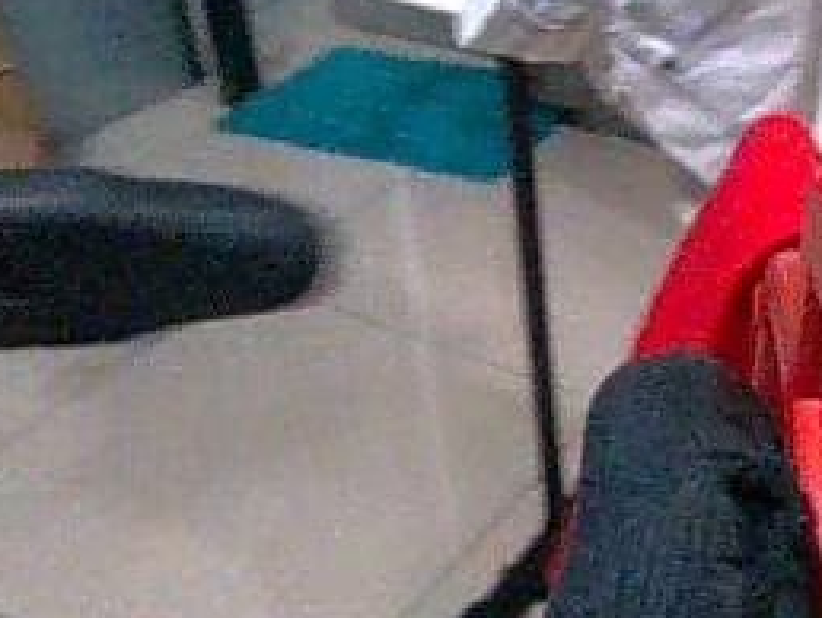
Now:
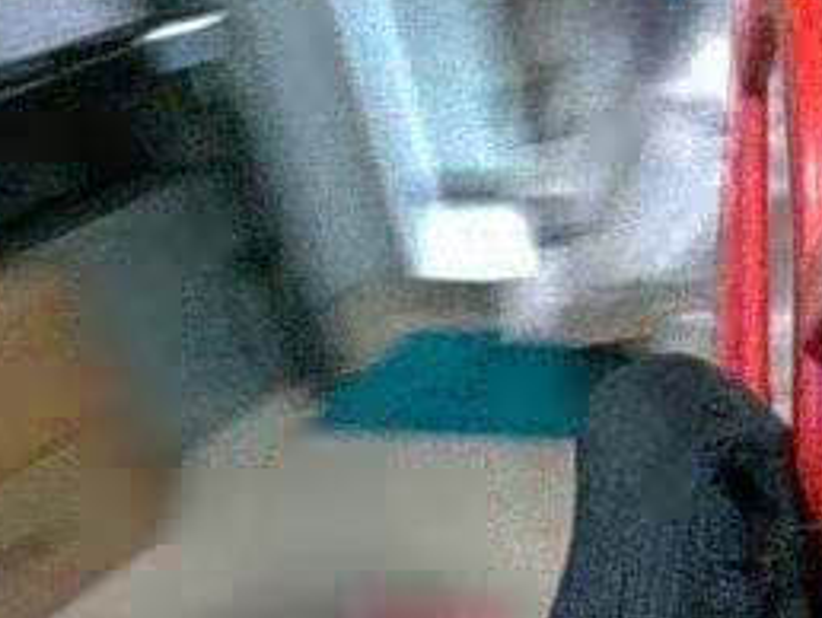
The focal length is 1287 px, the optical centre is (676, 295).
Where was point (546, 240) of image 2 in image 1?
out of view
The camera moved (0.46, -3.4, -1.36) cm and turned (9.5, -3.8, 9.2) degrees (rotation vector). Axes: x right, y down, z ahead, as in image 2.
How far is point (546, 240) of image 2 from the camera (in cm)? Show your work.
Match in image 1: out of view, so can't triangulate
Estimated depth: about 93.6 cm
